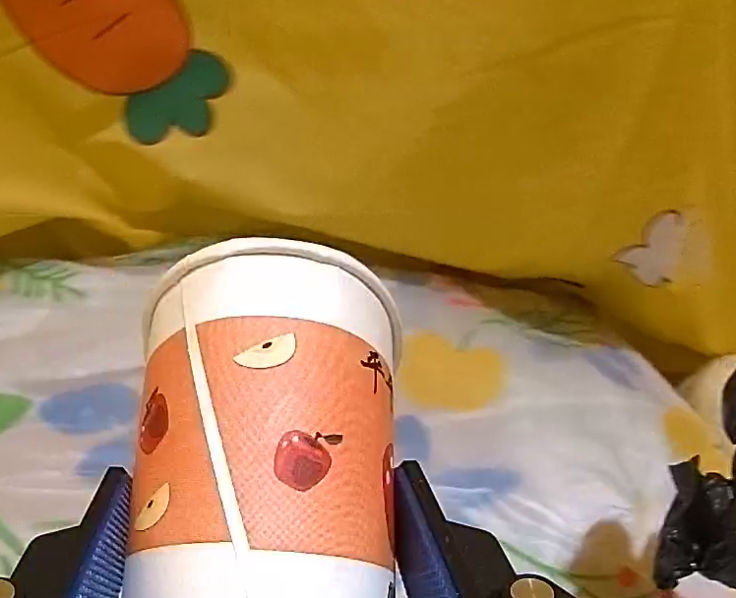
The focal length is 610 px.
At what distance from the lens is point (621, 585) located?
0.24m

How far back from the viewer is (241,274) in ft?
0.37

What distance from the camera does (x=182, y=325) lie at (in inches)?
4.34

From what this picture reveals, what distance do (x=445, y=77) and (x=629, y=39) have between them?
9.7 centimetres

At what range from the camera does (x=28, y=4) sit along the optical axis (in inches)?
9.83

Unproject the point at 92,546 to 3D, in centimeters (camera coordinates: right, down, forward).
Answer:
(-4.2, 3.9, 8.1)

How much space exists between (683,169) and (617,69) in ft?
0.28

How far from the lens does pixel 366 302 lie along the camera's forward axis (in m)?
0.12

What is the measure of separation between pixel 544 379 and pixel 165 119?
26.5cm

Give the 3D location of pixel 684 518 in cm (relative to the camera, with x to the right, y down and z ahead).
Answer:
(9.6, 6.1, 15.0)

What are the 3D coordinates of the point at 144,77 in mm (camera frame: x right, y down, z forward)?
(-121, -127, 303)

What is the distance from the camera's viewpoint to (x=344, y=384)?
0.11 metres

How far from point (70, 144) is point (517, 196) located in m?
0.26

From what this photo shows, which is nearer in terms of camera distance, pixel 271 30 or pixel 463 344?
pixel 271 30

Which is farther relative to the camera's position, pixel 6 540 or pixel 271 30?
pixel 271 30

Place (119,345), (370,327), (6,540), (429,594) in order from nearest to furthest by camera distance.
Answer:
(429,594) < (370,327) < (6,540) < (119,345)

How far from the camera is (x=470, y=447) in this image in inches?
11.68

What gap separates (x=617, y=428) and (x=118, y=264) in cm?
30.4

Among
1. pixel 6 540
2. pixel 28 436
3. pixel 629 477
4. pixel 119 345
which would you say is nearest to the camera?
pixel 6 540

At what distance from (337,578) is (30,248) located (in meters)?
0.29

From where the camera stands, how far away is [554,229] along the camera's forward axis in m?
0.34

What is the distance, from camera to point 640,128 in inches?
11.34

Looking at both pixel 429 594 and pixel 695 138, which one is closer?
pixel 429 594
